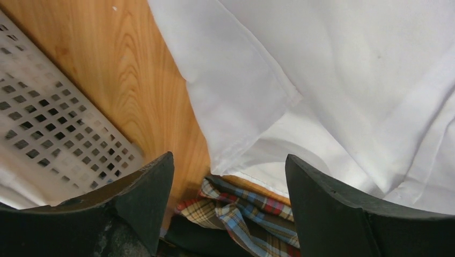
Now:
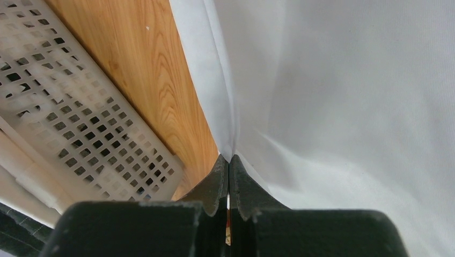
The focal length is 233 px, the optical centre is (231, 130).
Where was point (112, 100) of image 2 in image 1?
[62, 85]
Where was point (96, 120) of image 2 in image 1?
[46, 103]
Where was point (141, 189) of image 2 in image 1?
[103, 173]
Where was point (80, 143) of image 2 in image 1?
[30, 125]
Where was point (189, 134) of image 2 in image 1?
[149, 115]
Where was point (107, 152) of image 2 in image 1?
[62, 135]
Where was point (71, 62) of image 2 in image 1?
[7, 41]
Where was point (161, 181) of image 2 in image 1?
[123, 166]
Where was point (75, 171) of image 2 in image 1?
[28, 153]
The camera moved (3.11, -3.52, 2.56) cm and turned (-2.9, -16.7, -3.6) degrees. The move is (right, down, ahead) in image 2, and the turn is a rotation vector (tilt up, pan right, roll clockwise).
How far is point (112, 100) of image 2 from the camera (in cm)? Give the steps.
Same point in image 1: (62, 85)
Lens distortion: small
Corrected for the turn = (62, 85) rotated by (2.9, 16.7, 3.6) degrees = (151, 73)
Parallax in x = 151 - 112 = 39 px
Pixels from centre = 151 - 231 = -80 px
Depth = (focal length * move right - pixels from centre * move ahead) / parallax = (233 * 3.11 - (-80) * 2.56) / 39 = (724.63 - (-204.8)) / 39 = 929.43 / 39 = 23.8 cm
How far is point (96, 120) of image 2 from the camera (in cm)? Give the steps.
Same point in image 1: (46, 103)
Lens distortion: small
Corrected for the turn = (46, 103) rotated by (2.9, 16.7, 3.6) degrees = (139, 88)
Parallax in x = 139 - 96 = 43 px
Pixels from centre = 139 - 231 = -92 px
Depth = (focal length * move right - pixels from centre * move ahead) / parallax = (233 * 3.11 - (-92) * 2.56) / 43 = (724.63 - (-235.52)) / 43 = 960.15 / 43 = 22.3 cm
